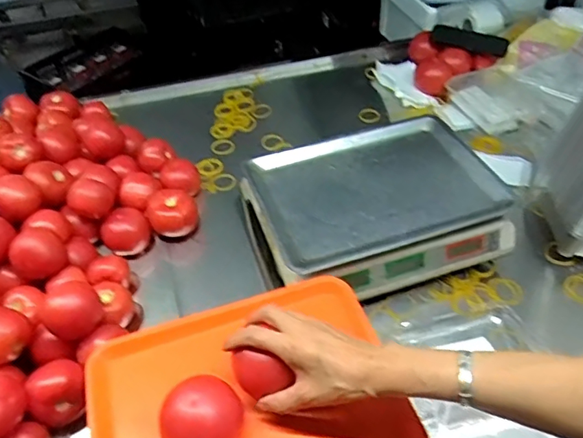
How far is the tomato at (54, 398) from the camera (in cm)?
59.3
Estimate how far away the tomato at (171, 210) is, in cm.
81.0
